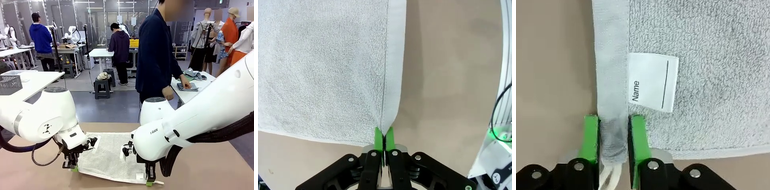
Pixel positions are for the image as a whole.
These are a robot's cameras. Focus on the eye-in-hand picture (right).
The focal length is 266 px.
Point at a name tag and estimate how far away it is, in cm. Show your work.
Pixel: (653, 83)
Edges: (628, 78), (675, 84)
Apparent span = √((675 − 628)² + (84 − 78)²) = 47 px
True span ≈ 2.6 cm
Distance = focal length × true span ÷ apparent span = 266 × 2.6 ÷ 47 = 14.7 cm
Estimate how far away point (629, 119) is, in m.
0.14
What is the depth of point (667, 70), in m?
0.14
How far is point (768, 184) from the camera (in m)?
0.17
